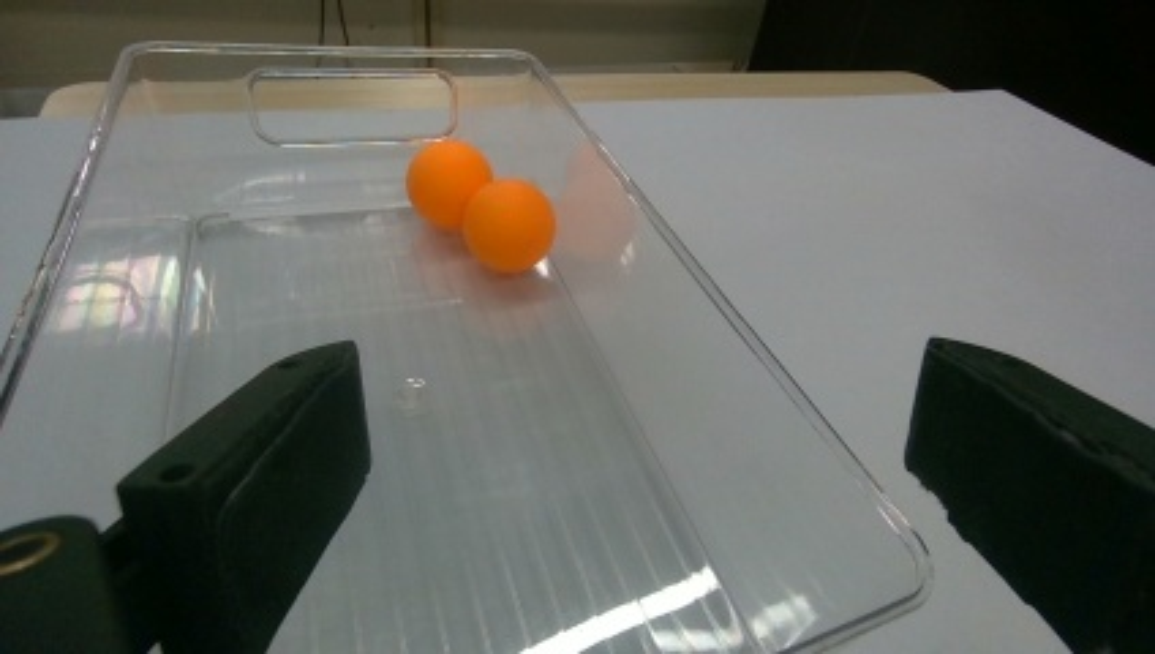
Prompt: The ball near (480,205) — depth? No need to be exact.
Response: about 25 cm

Prompt: Would you mind estimating how wide the ball near (480,205) is? No need to be exact.
Response: about 4 cm

Prompt: Depth estimate for the tray near (764,369), please. No need to be exact.
Response: about 14 cm

